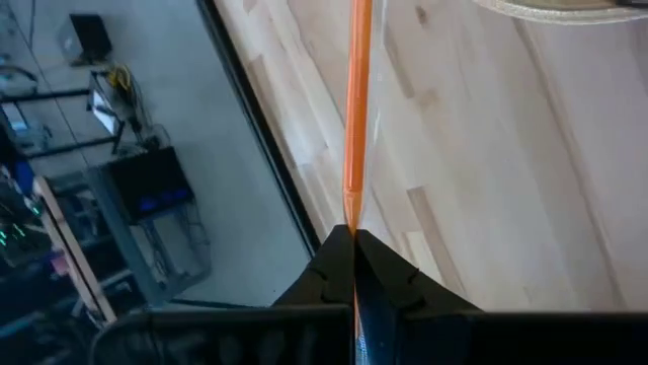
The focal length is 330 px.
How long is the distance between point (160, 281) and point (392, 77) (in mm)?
3118

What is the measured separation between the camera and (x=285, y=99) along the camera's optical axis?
46.6 cm

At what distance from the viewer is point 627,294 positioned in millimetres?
283

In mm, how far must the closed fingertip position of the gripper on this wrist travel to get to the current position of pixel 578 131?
259

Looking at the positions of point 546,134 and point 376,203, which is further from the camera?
point 376,203

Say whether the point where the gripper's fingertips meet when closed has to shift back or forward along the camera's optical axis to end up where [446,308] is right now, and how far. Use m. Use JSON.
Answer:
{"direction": "back", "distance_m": 0.051}

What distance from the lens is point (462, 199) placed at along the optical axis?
34.9 cm

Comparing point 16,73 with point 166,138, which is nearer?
point 166,138

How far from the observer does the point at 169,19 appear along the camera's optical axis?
2.06 m

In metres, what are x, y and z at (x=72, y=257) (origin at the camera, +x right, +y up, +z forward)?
(-1.752, -0.491, 2.232)

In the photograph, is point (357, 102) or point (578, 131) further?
point (578, 131)

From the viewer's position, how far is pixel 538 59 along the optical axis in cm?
26.7

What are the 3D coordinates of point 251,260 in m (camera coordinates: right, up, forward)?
(-0.555, -0.548, 2.415)

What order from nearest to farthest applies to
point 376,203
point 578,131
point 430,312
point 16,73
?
point 430,312, point 578,131, point 376,203, point 16,73

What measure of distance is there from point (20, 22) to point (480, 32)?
482.1cm

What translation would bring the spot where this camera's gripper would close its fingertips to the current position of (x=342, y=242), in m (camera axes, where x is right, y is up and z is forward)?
(-0.006, 0.003, -0.017)

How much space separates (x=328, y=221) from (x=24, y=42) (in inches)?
184.59

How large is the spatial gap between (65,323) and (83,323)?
0.417 ft

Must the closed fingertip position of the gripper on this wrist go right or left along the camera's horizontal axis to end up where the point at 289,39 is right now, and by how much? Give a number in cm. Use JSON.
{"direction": "left", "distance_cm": 5.9}

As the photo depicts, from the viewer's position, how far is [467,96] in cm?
31.2

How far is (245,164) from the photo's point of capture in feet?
6.83

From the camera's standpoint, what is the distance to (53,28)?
117.17 inches

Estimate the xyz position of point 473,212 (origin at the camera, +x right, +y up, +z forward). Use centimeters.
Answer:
(15.5, -2.8, 34.7)

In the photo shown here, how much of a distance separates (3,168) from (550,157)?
3.39 meters

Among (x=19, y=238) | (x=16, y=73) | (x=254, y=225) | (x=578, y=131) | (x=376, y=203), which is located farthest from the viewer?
(x=16, y=73)

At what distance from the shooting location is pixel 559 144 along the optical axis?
27.8 cm

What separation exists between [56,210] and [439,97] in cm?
278.8
